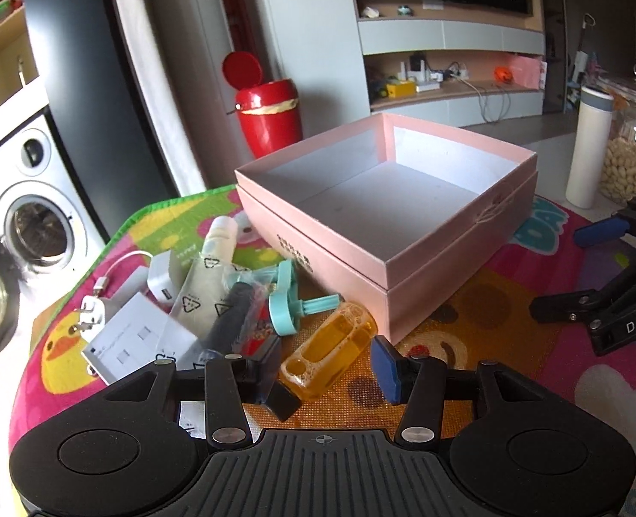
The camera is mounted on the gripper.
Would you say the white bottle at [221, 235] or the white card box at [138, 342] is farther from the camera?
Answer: The white bottle.
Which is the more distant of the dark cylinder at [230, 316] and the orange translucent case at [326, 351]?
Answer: The dark cylinder.
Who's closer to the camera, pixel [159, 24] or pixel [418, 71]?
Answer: Pixel [159, 24].
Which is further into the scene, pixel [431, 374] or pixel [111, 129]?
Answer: Pixel [111, 129].
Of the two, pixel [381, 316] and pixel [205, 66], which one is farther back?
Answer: Pixel [205, 66].
